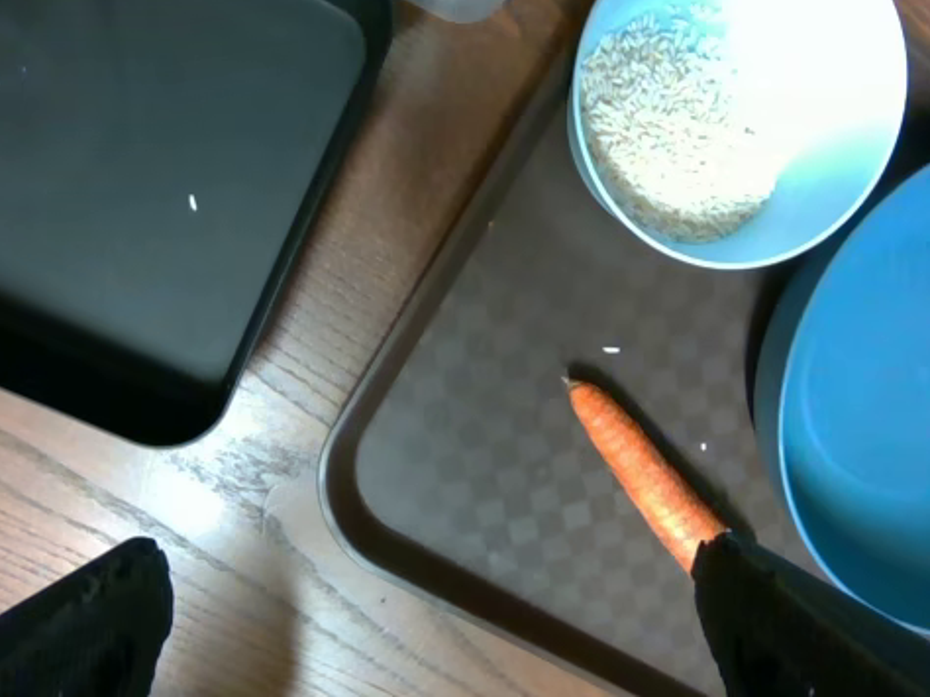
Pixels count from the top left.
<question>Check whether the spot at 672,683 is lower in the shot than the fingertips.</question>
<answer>yes</answer>
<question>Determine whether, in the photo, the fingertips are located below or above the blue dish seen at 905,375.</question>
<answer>below</answer>
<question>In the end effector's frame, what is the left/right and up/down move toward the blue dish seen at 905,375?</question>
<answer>21.7 cm right / 6.7 cm down</answer>
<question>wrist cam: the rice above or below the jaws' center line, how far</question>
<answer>2.6 cm up</answer>
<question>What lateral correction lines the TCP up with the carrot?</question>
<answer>10.7 cm right</answer>
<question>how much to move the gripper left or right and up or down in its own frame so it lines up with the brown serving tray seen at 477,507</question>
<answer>2.2 cm right / 11.7 cm down</answer>
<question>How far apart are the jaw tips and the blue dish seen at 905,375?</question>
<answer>29.2 cm</answer>
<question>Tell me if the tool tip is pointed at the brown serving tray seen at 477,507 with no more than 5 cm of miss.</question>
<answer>no</answer>
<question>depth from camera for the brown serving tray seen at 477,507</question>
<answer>28.2 cm</answer>
